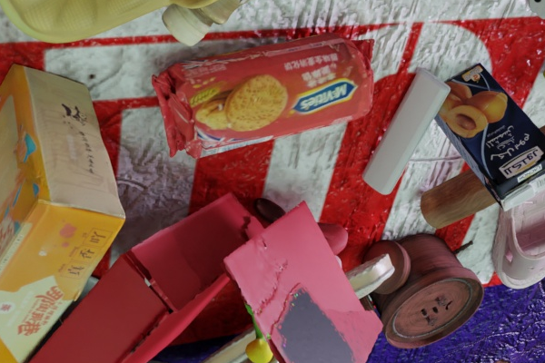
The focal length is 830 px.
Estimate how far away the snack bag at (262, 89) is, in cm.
65.5
